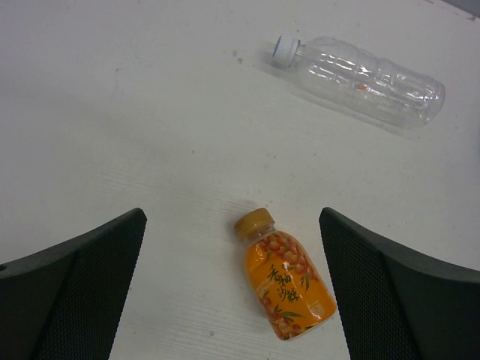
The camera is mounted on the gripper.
**Question:** Would a ruler show the orange bottle as wider than 0.03 meters? Answer yes or no.
**Answer:** yes

**Question:** What size is the orange bottle along its longest edge?
**Answer:** 0.114 meters

**Question:** How far does the camera sit from the orange bottle?
**Answer:** 0.249 meters

